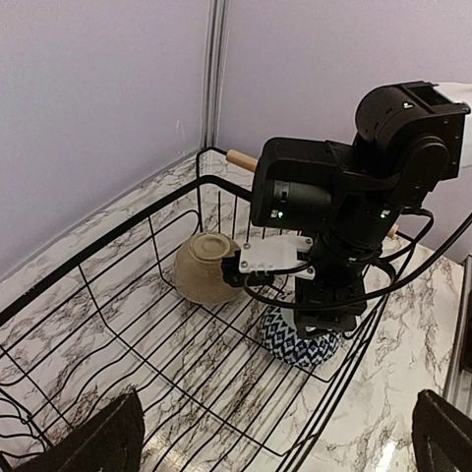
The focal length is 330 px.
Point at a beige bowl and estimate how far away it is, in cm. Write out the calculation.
Location: (199, 277)
Edges: (207, 232), (207, 304)
Span in the image = 304 - 232 = 72 px
Real span ≈ 10.4 cm
Depth = focal length * real span / span in the image = 330 * 10.4 / 72 = 47.7 cm
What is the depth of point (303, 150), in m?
0.236
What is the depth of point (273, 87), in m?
0.706
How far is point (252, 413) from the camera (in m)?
0.383
